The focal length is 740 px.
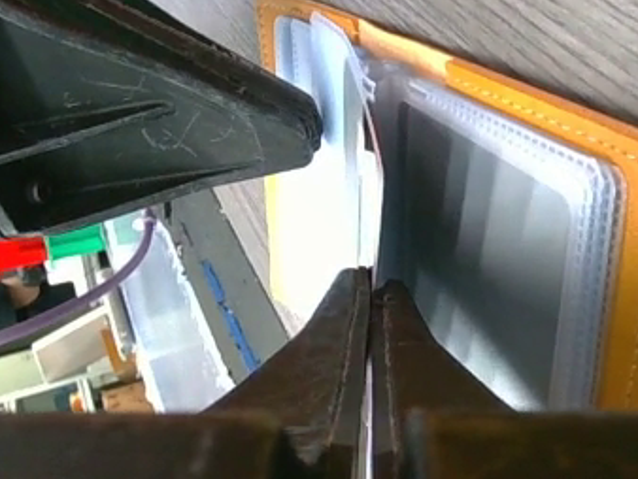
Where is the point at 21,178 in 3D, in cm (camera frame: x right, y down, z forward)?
(-7.6, -1.6, 19.5)

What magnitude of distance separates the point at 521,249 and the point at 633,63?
0.037 m

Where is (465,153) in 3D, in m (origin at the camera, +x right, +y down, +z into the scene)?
(0.027, -0.016, 0.132)

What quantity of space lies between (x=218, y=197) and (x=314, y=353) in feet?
0.871

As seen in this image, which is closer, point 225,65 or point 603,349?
point 603,349

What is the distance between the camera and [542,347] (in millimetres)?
121

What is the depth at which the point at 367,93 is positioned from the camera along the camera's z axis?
0.158 meters

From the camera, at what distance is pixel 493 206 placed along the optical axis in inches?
5.01

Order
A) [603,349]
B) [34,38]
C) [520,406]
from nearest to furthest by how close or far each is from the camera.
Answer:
[603,349] < [520,406] < [34,38]

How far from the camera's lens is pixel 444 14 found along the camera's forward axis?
0.138m

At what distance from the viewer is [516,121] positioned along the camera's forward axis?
0.115m

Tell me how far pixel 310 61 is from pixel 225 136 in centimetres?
3.0

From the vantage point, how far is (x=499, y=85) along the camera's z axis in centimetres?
12.0

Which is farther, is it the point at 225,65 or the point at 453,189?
the point at 225,65

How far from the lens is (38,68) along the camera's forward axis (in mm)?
179

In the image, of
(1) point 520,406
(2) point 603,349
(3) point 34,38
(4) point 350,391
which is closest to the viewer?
(4) point 350,391

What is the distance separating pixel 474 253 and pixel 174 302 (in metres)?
0.436

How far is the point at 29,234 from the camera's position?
198 millimetres

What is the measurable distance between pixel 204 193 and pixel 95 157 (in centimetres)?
18.5

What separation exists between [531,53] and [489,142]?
1.6 centimetres

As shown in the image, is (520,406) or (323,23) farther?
(323,23)

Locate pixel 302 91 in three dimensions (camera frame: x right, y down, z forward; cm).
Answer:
(-0.4, -3.8, 19.0)

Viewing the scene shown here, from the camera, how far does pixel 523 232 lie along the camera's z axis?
120 mm
